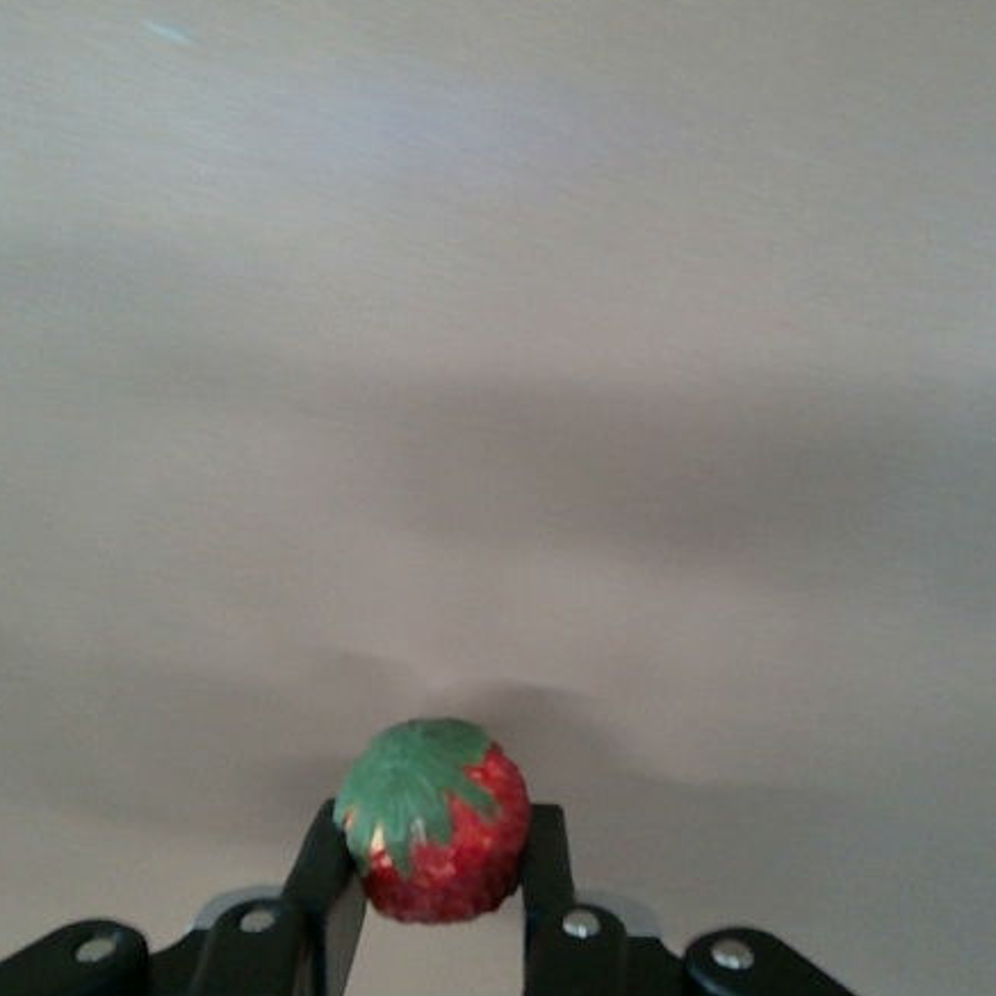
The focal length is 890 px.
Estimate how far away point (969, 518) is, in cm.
15.8
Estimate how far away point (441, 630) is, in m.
0.171
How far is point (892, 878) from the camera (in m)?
0.178
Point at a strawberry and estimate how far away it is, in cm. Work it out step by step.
Position in the image: (434, 821)
Opposite edges: (397, 726), (479, 914)
Size in pixels = sqrt((479 - 397)^2 + (914 - 726)^2) = 205 px
Actual size: about 3.3 cm
Depth = focal length * actual size / size in pixels = 890 * 3.3 / 205 = 14.3 cm
